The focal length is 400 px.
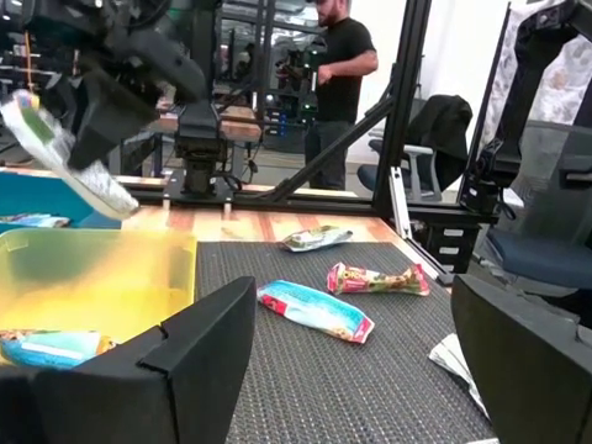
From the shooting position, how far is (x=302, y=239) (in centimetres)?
59.7

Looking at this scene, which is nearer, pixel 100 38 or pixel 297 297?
pixel 100 38

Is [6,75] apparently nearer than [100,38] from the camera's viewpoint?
No

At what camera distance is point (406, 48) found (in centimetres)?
71.1

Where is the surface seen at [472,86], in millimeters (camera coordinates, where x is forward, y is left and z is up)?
(2934, -1337, 1019)

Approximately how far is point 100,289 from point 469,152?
2618mm

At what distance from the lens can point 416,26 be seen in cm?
69.4

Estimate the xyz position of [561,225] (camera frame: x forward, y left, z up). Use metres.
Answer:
(1.965, -1.371, -0.016)

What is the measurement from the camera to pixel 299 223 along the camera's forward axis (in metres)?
0.72

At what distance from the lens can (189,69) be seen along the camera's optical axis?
0.31 m

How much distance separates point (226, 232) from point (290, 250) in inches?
4.54

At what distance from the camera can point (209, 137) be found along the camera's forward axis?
698 millimetres

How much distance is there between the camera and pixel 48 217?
563 millimetres

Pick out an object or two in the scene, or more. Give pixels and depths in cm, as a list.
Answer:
- table [318,382]: 35.0 cm

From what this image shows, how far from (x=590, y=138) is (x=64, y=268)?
232.8 cm

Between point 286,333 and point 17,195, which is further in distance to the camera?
point 17,195

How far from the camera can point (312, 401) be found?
329 millimetres

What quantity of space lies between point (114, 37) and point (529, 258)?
1.86m
